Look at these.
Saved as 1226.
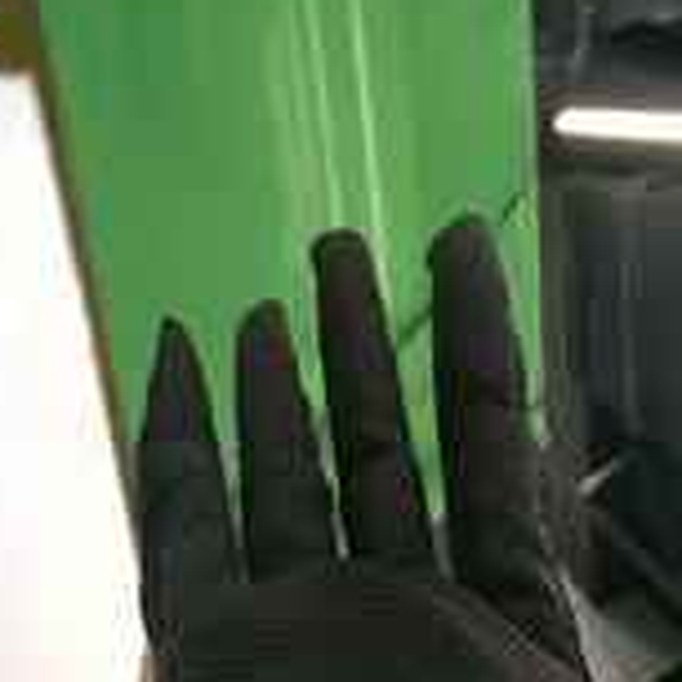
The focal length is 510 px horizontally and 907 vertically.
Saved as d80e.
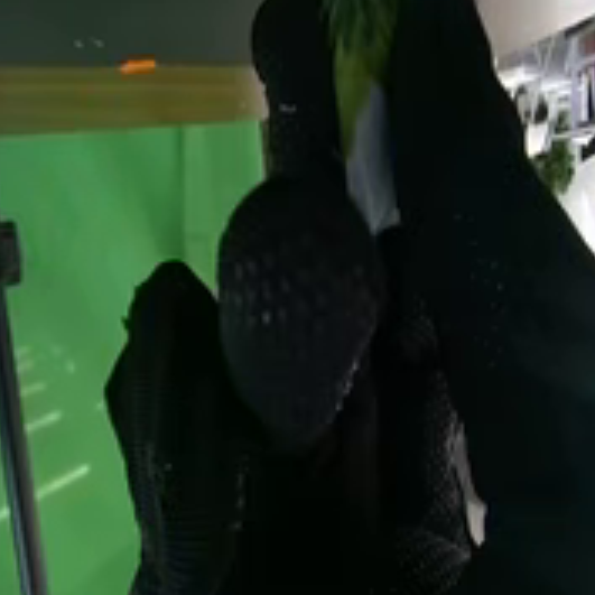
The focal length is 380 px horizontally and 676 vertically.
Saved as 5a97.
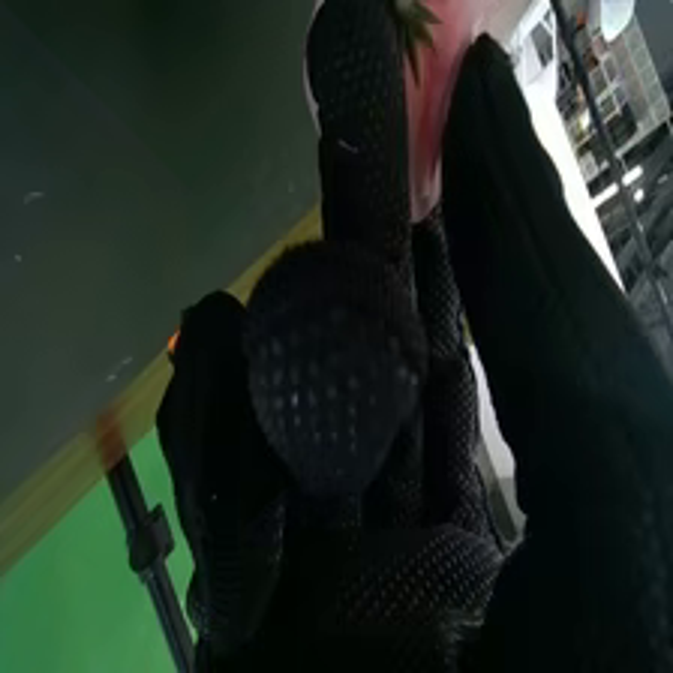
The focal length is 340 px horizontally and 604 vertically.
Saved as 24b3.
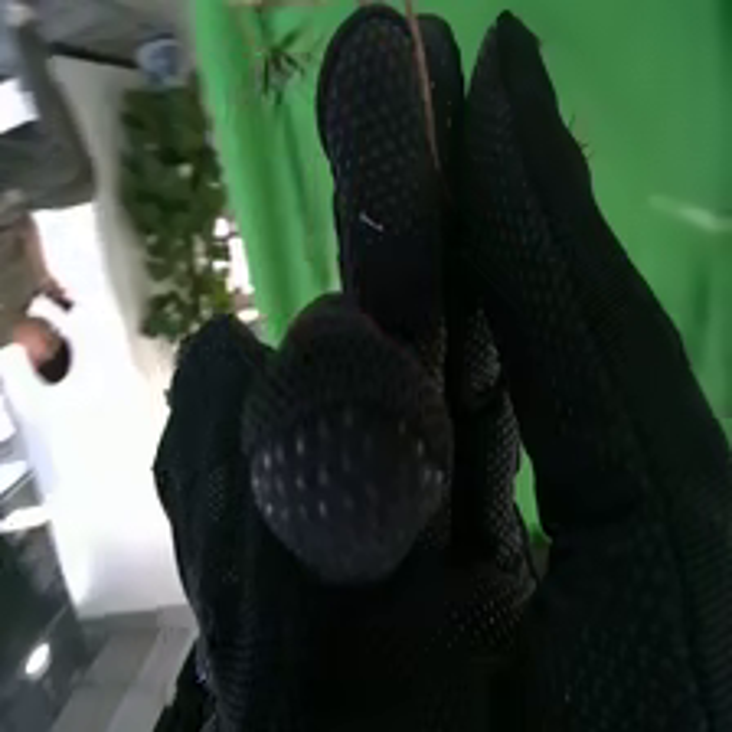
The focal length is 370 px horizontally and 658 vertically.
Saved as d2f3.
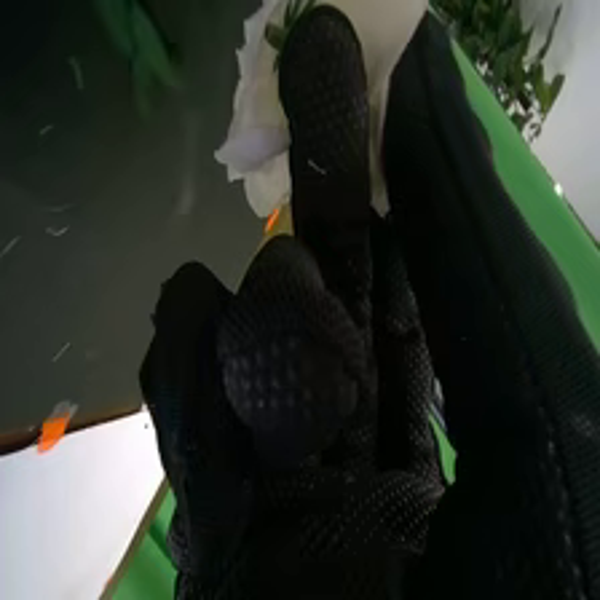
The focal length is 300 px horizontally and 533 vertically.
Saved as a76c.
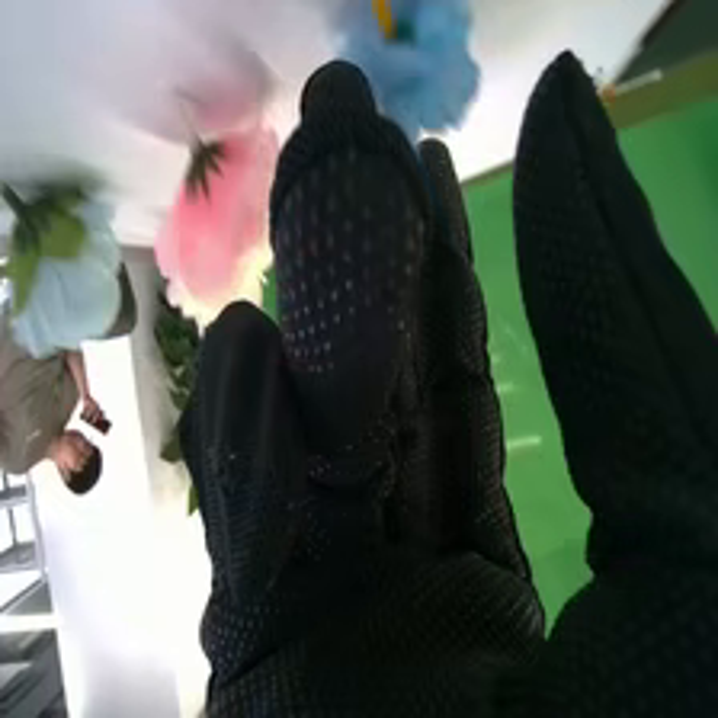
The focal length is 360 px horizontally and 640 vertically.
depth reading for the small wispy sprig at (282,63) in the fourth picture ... 1.290 metres
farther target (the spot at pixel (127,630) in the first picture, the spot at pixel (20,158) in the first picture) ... the spot at pixel (127,630) in the first picture
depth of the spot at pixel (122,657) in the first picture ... 0.424 metres
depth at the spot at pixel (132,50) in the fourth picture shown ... 2.589 metres
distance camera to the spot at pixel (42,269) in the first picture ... 0.387 metres
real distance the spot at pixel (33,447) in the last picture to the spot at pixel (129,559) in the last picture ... 0.961 metres
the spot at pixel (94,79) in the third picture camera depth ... 0.088 metres
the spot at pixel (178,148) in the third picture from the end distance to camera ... 2.649 metres
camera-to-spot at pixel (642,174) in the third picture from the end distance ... 1.095 metres
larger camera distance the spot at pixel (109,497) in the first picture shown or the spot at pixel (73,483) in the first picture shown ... the spot at pixel (109,497) in the first picture shown
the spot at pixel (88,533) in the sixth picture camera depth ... 2.764 metres
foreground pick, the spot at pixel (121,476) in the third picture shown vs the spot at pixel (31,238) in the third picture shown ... the spot at pixel (31,238) in the third picture shown
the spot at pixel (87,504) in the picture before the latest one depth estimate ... 0.209 metres
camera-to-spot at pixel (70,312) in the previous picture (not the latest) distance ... 0.123 metres
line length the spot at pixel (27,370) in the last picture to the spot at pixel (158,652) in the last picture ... 1.494 metres
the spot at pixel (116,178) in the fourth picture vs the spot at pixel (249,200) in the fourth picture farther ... the spot at pixel (116,178) in the fourth picture
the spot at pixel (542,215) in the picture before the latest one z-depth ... 1.143 metres
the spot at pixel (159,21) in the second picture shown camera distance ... 0.209 metres
